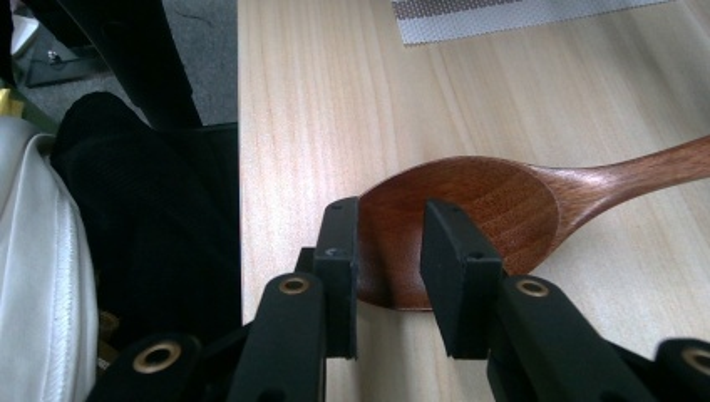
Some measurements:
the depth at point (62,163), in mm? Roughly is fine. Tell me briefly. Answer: Depth: 208 mm.
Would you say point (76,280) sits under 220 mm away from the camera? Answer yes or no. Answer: yes
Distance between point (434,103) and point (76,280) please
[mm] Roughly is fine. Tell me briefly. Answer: ~169 mm
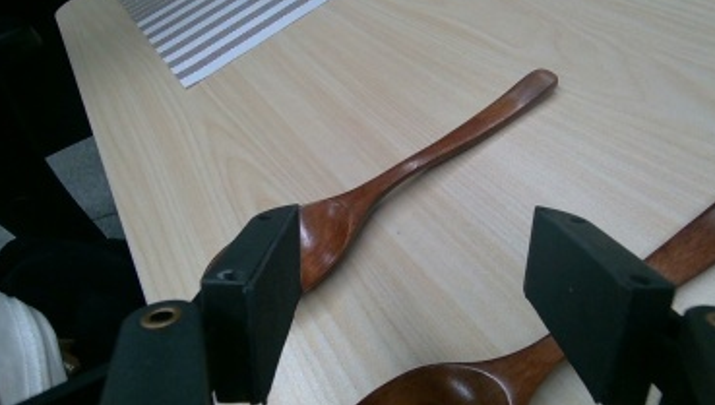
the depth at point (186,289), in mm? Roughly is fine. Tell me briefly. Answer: Depth: 196 mm.
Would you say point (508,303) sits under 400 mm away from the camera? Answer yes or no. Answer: yes
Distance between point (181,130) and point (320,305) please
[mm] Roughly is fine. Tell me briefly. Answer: ~163 mm
